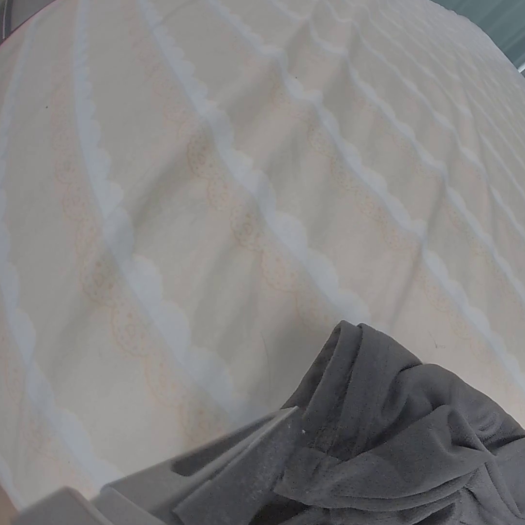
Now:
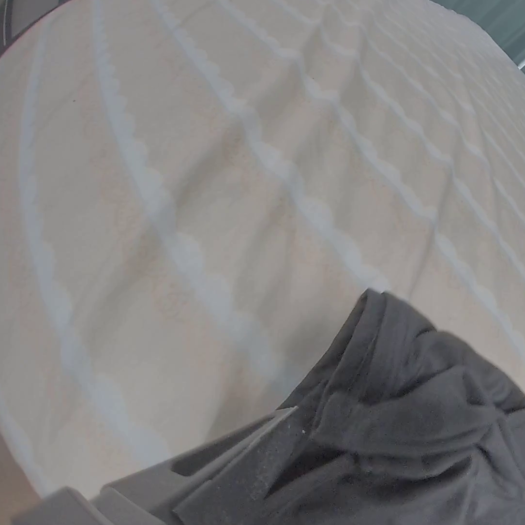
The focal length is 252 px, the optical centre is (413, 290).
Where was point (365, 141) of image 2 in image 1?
[348, 147]
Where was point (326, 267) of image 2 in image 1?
[297, 294]
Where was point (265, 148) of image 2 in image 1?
[234, 156]
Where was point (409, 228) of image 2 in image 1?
[394, 245]
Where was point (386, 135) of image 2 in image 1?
[373, 139]
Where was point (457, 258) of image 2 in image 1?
[447, 277]
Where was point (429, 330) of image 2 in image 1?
[413, 365]
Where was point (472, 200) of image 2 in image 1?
[465, 211]
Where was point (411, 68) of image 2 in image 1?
[405, 68]
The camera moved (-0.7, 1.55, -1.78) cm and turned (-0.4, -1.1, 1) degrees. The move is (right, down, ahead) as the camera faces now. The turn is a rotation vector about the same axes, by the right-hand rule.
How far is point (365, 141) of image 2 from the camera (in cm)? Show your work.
Match in image 1: (348, 147)
Lens distortion: too large to triangulate
Estimated depth: about 18.7 cm
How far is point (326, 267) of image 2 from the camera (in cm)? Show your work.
Match in image 1: (297, 294)
Lens distortion: too large to triangulate
Estimated depth: about 14.4 cm
